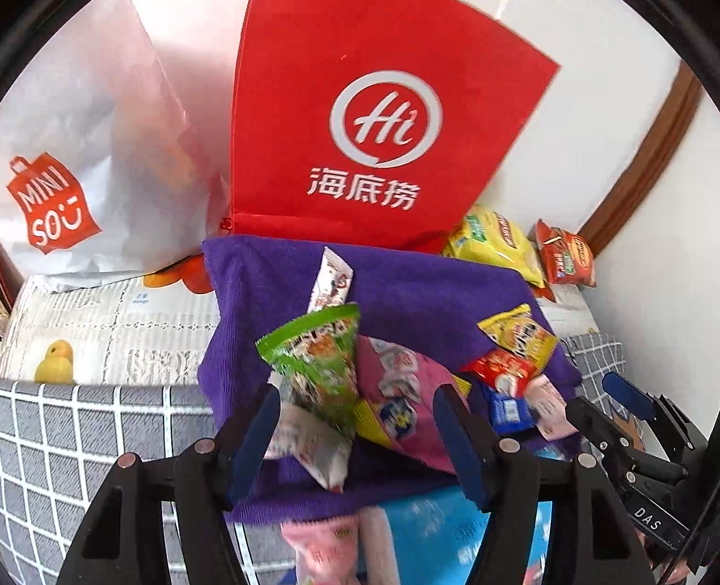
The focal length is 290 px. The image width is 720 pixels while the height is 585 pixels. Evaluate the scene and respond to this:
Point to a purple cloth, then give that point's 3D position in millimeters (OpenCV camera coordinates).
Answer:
[408,289], at (50, -3, 291)

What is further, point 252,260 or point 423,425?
point 252,260

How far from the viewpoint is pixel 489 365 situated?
0.768 feet

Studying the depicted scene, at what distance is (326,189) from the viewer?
0.23m

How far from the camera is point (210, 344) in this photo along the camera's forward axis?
17.5cm

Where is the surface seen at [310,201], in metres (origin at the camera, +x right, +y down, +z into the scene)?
(-0.042, -0.079, 0.239)

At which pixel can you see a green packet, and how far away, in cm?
[319, 351], 15.8 cm

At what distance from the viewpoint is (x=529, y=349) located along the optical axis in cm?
24.3

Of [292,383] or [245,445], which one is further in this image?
[292,383]

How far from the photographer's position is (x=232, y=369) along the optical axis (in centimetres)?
16.6

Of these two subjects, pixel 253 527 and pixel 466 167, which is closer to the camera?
pixel 253 527

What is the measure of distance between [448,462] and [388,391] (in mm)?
61

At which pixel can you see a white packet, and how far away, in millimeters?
(315, 449), 154 millimeters

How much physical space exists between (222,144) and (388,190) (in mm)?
182

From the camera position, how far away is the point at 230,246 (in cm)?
22.0

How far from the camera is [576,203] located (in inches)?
17.77

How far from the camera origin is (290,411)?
0.536 feet

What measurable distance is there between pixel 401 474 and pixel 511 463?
13.5cm

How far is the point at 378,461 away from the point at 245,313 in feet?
0.47

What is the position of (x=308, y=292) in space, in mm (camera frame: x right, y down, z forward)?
(-44, 0, 241)

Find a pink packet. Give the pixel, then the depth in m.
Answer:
(403, 393), 0.161 m
